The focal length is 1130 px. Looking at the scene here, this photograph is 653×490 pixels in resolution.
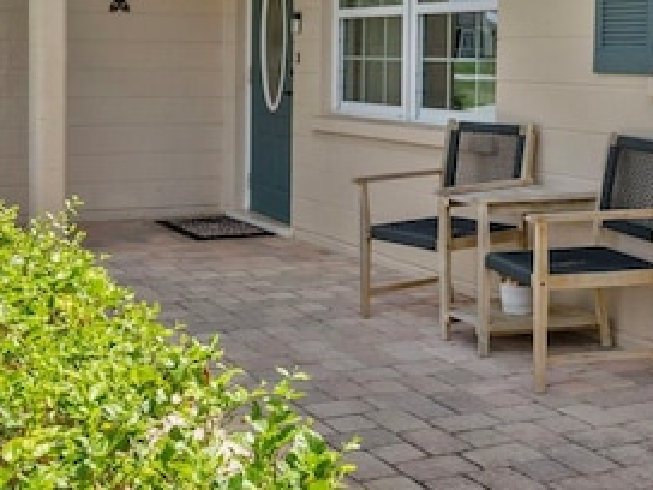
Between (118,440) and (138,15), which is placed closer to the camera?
(118,440)

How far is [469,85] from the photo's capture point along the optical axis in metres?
6.06

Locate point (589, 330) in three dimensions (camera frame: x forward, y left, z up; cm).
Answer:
(519, -117, -37)

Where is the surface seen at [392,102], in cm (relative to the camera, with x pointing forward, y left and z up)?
(675, -39, 86)

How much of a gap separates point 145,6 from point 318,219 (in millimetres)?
2254

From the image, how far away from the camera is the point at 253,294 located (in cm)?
602

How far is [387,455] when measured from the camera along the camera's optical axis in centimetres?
374

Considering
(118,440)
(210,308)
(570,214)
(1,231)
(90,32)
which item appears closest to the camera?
(118,440)

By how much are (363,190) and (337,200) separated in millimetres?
1630

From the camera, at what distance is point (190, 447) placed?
6.04 ft

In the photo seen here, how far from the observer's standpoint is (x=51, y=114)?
6.96m

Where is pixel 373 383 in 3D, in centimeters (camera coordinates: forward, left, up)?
(451, -18, -53)

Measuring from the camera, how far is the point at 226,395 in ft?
6.93

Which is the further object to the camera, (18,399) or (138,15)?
(138,15)

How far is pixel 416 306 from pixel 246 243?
2009mm

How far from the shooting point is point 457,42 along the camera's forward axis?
6133 mm

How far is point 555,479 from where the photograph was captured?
3564 mm

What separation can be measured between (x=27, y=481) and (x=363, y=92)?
217 inches

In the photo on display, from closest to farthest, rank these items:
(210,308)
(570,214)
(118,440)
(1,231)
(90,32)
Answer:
(118,440) < (1,231) < (570,214) < (210,308) < (90,32)

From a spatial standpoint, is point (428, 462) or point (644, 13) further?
point (644, 13)

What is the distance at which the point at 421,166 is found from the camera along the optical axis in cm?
640

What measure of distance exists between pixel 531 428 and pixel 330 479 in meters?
2.46

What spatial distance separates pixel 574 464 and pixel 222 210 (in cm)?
542
